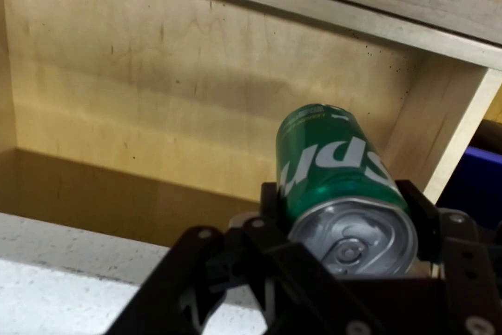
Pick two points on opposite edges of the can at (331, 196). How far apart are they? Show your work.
Physical size ~ 4.6 cm
Edge pixels: (283, 212), (390, 177)
Size in pixels = sqrt((390 - 283)**2 + (212 - 177)**2) = 113 px
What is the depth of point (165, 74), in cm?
29.2
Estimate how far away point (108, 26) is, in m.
0.278
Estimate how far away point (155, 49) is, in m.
0.284
